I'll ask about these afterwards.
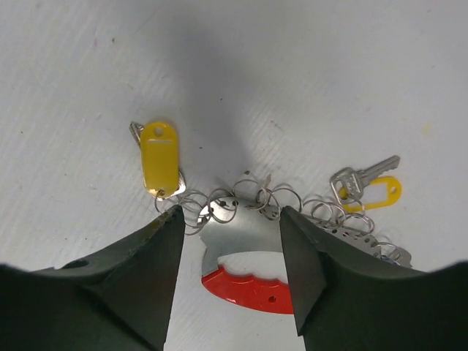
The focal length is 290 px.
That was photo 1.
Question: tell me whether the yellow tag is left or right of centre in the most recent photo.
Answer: Left.

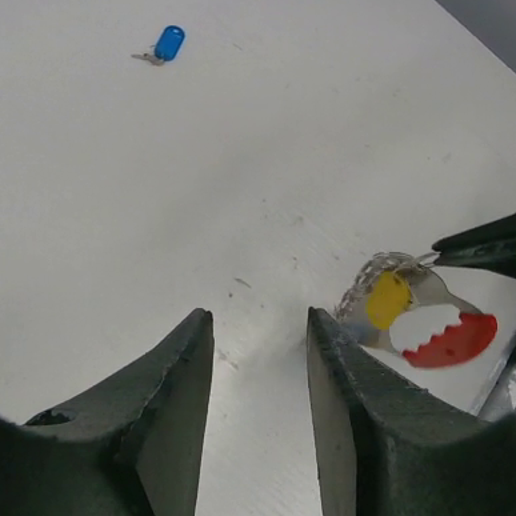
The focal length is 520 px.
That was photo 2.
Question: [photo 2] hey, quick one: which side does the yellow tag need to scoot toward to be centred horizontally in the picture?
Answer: Left.

